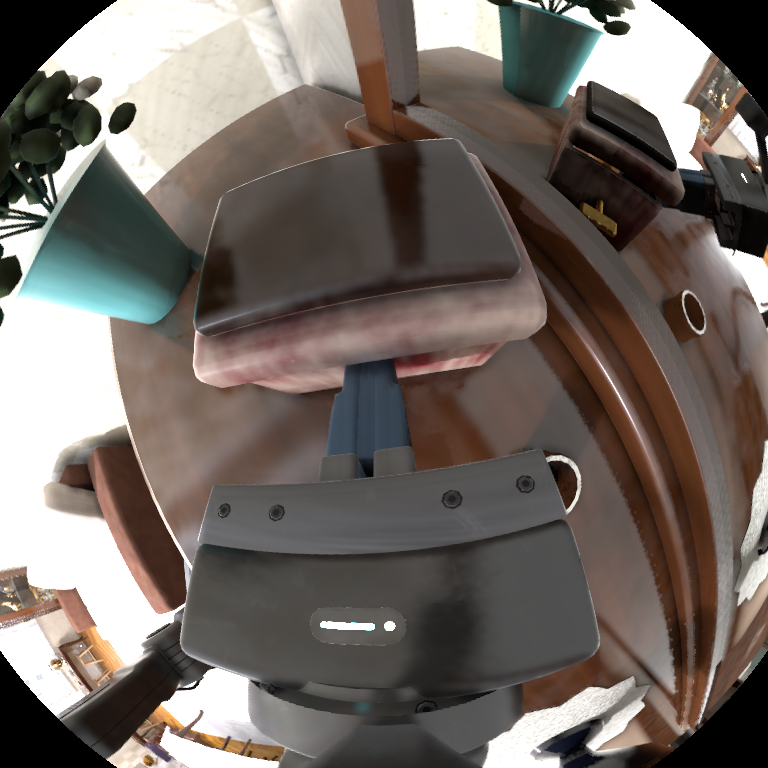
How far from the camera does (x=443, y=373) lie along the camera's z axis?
18.8 centimetres

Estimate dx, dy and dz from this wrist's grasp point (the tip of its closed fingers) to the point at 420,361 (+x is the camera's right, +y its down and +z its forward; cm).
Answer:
(2.3, -1.3, 1.7)

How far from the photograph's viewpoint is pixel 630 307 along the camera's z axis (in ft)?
0.394

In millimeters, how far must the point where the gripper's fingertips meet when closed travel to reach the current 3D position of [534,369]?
122

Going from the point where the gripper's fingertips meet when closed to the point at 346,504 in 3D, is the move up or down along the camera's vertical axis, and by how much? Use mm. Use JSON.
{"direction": "down", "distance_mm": 28}

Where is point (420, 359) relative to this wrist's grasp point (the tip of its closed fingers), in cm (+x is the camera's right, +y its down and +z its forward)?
(2.2, -1.4, 1.2)

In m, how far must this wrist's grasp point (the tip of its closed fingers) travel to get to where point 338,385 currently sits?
0.062

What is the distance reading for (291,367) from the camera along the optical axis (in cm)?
9.8

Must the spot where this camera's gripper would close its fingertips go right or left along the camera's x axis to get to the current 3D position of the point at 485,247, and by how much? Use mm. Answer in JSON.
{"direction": "right", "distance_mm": 35}

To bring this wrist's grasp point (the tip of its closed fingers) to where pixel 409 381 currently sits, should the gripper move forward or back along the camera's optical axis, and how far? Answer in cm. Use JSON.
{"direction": "forward", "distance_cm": 5.9}

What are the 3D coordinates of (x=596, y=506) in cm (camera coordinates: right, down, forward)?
(16.4, 9.5, 16.0)

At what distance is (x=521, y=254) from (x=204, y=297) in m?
0.119

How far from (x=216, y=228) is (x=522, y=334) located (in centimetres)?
13.3

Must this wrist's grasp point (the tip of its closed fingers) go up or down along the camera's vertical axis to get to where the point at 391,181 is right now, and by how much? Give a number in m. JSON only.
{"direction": "up", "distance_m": 0.077}

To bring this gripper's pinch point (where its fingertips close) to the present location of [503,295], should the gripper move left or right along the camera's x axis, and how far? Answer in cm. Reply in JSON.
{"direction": "right", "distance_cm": 4.4}

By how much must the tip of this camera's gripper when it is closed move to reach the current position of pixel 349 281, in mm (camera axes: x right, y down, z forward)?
(-7, -32, -51)

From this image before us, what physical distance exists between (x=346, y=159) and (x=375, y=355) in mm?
87

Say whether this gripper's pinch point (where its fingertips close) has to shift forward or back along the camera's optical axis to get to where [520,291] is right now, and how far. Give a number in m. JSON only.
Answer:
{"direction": "back", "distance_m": 0.046}

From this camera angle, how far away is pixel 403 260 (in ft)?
0.259

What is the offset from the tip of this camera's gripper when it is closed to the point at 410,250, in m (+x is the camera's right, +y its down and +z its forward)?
(0.012, -0.042, -0.052)
